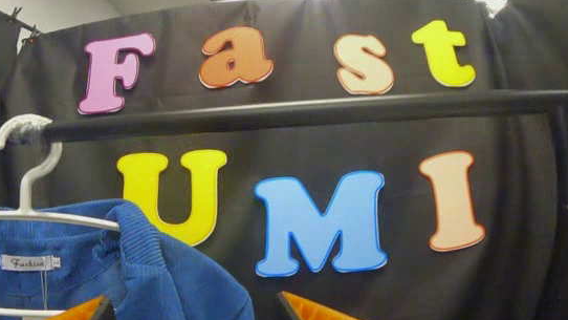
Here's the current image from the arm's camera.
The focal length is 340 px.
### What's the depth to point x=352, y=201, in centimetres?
It's roughly 87.6cm from the lens.

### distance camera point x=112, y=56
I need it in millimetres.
It's 967mm away.

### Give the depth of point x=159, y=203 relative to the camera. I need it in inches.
It's about 34.1in away.

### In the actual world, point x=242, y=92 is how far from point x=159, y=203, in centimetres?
My estimate is 42.4cm.

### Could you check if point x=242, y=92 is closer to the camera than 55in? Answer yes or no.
yes

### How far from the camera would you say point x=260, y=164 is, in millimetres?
Its depth is about 900mm.

